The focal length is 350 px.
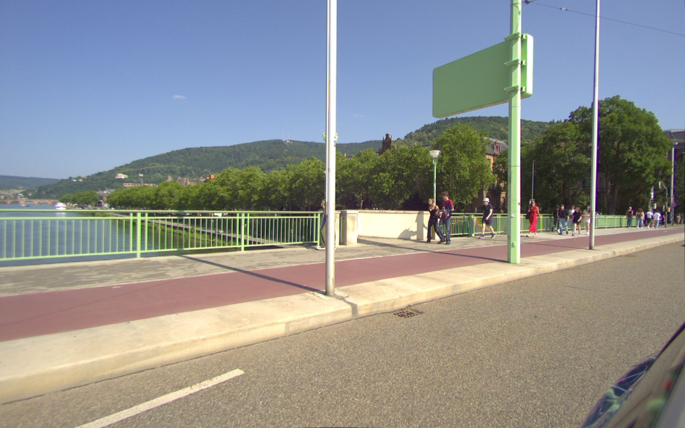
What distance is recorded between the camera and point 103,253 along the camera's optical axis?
7574 millimetres

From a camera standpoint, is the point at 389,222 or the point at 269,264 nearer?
the point at 269,264

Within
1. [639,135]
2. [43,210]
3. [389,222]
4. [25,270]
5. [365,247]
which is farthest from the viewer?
[639,135]

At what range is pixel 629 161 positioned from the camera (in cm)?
5592

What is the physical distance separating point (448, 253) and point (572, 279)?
295 centimetres

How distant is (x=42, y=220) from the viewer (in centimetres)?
702

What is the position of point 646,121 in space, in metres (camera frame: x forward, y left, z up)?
(52.56, -45.78, 12.61)

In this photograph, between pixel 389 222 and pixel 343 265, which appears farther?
pixel 389 222

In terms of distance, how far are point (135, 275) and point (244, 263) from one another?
2.05 meters

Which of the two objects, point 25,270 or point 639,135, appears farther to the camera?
point 639,135

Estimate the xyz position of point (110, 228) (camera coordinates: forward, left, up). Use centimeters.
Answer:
(760, 488, -38)

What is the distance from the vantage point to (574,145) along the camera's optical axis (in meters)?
55.3

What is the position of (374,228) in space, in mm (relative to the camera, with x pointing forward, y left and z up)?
(14220, -1485, -709)

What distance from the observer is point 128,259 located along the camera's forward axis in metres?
7.72

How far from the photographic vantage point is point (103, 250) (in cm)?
756

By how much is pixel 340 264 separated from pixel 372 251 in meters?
2.13

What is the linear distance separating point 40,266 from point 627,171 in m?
75.4

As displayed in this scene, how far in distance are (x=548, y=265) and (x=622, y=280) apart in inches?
59.0

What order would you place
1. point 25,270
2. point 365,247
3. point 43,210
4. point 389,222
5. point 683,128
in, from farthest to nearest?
1. point 683,128
2. point 389,222
3. point 365,247
4. point 43,210
5. point 25,270

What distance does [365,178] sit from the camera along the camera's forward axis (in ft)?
213

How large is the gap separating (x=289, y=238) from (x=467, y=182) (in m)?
52.5

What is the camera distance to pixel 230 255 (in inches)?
340

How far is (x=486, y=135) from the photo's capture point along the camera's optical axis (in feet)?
185
